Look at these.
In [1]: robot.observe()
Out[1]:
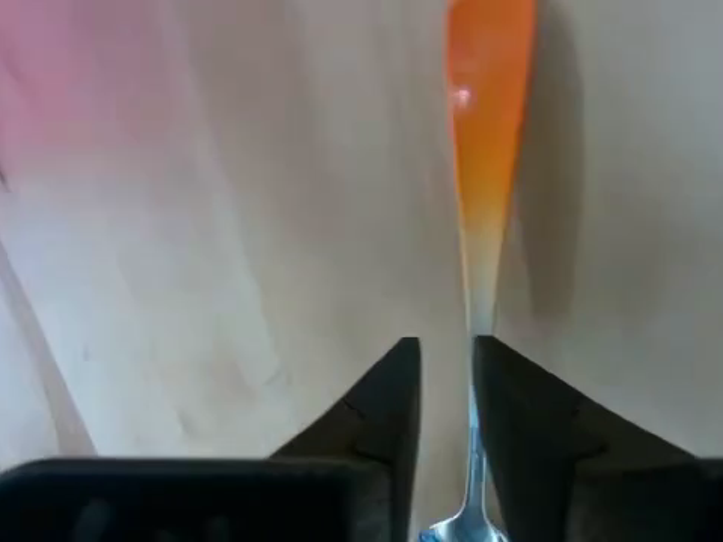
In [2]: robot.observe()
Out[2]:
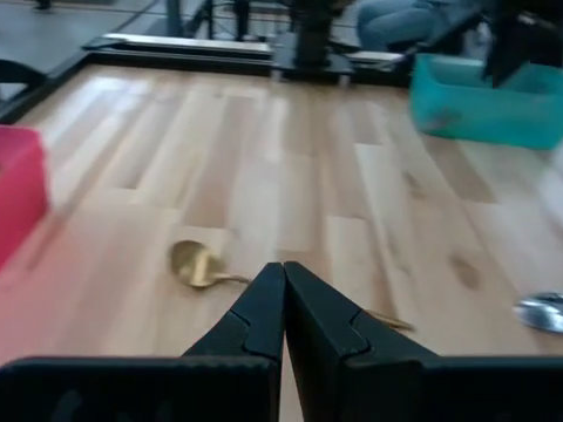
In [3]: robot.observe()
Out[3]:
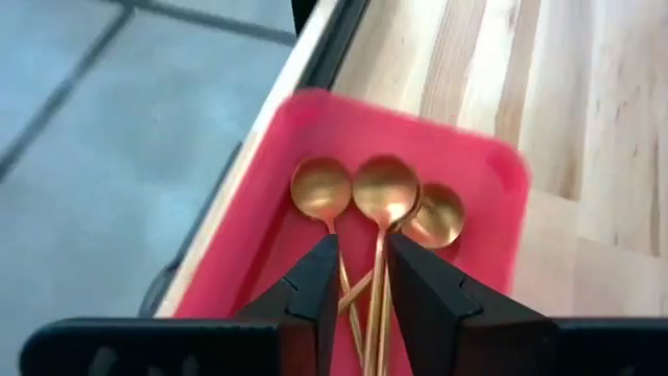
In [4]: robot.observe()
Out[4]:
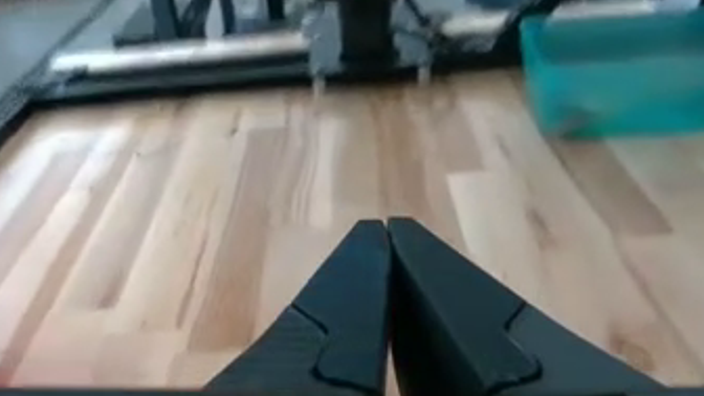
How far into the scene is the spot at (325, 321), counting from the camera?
71 mm
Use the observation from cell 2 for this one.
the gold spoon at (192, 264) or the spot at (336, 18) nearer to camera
the gold spoon at (192, 264)
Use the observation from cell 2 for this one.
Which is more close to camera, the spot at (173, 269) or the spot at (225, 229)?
the spot at (173, 269)
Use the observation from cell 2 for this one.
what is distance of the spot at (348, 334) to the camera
65 mm
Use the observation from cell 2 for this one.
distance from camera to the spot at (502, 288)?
301 mm
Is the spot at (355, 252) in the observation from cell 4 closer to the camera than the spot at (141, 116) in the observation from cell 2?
yes
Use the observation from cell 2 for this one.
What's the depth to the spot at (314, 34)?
590 mm
